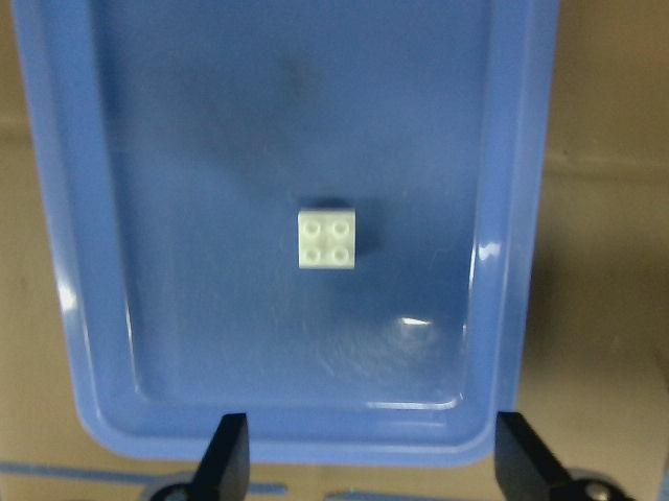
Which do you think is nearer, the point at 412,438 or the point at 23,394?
the point at 412,438

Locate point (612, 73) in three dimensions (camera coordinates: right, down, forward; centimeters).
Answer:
(14.8, -9.7, 26.1)

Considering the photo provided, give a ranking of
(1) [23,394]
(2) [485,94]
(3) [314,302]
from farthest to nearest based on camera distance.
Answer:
(1) [23,394] → (3) [314,302] → (2) [485,94]

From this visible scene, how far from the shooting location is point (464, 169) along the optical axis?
10.81 inches

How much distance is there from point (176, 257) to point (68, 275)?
5.8 centimetres

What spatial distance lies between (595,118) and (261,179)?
7.43 inches

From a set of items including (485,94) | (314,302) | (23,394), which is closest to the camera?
(485,94)

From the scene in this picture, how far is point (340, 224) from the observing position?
0.28 metres

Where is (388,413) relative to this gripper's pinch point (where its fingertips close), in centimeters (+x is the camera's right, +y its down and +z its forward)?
(2.0, 4.7, 15.2)

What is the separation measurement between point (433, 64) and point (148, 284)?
20.9 cm

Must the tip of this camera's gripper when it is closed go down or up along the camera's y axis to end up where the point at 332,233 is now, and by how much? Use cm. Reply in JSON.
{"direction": "up", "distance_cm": 6.9}

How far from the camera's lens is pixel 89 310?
280 millimetres

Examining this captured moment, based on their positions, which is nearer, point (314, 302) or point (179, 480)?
point (314, 302)

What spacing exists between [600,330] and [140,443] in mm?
291

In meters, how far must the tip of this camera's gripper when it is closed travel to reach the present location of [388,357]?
0.15

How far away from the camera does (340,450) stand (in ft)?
0.97

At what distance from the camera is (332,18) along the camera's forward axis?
0.26 meters

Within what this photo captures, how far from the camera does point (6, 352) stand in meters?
0.32

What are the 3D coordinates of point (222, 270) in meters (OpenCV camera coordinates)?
(-0.070, 0.011, 0.294)

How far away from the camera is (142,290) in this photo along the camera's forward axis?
0.977ft

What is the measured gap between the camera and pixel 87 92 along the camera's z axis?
0.868 ft

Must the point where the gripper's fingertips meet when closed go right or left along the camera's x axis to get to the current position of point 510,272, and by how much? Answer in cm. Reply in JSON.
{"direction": "right", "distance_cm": 8.3}

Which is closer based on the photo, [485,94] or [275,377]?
[485,94]

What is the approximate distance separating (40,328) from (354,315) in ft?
0.67

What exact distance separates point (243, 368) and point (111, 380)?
0.261 feet

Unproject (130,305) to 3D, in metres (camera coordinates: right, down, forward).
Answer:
(-0.128, 0.033, 0.299)

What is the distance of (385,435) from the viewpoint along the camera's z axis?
301mm
